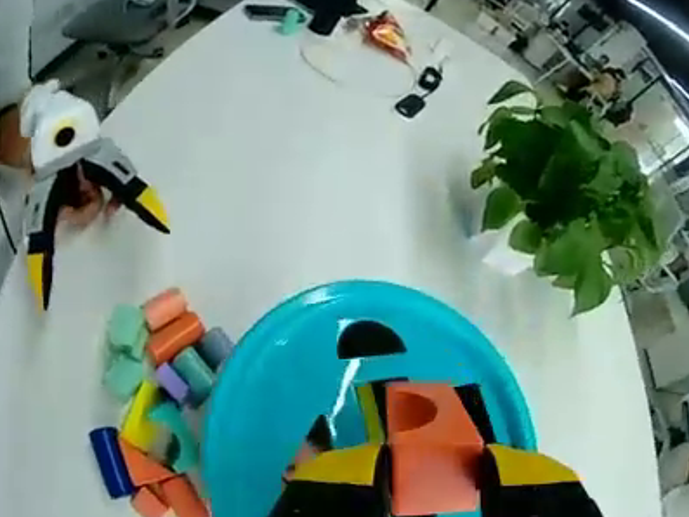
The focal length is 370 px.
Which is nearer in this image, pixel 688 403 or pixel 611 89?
pixel 688 403

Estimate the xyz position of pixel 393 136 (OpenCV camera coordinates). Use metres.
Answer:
(0.085, -0.232, 0.659)

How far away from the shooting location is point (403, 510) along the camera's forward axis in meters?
0.092

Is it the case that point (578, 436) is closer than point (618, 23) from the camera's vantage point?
Yes

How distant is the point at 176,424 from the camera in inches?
10.20

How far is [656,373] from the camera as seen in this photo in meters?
1.979

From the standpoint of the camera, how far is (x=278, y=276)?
1.369 ft

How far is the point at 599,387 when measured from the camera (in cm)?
54.9

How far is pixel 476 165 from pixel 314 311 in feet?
2.187

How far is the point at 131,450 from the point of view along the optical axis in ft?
0.797

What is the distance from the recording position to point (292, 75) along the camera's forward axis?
2.083ft

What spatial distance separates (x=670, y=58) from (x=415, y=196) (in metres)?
5.773

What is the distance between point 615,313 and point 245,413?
912mm

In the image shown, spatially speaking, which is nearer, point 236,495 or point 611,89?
point 236,495

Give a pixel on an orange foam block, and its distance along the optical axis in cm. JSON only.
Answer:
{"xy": [431, 448], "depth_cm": 9.9}

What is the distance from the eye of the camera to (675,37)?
2.773 m

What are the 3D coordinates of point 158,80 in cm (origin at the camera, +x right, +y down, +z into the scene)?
(-32.1, -29.1, 49.6)

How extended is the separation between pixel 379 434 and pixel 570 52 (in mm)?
6426
